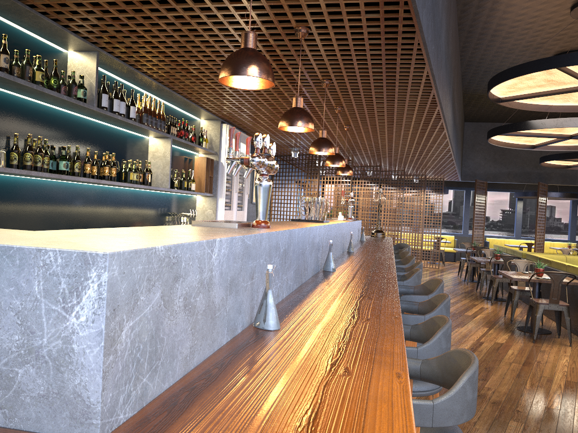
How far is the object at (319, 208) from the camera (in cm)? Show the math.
Edge pixels: (319, 196), (319, 220)
Physical span: about 20.0 cm
Span in the image = 220 - 196 = 24 px
Focal length: about 500 px
Depth = focal length * physical span / span in the image = 500 * 20.0 / 24 = 416.7 cm
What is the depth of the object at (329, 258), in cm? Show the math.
Edge pixels: (332, 240), (326, 271)
Physical span: about 20.8 cm
Span in the image = sqrt((332 - 326)^2 + (271 - 240)^2) = 32 px
Depth = focal length * physical span / span in the image = 500 * 20.8 / 32 = 325.0 cm
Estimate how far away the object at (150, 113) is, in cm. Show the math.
Edge pixels: (150, 95), (150, 127)
Physical span: about 31.5 cm
Span in the image = 127 - 95 = 32 px
Depth = focal length * physical span / span in the image = 500 * 31.5 / 32 = 492.2 cm
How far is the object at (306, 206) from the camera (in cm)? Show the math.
Edge pixels: (305, 196), (304, 219)
Physical span: about 19.3 cm
Span in the image = sqrt((305 - 304)^2 + (219 - 196)^2) = 23 px
Depth = focal length * physical span / span in the image = 500 * 19.3 / 23 = 419.6 cm
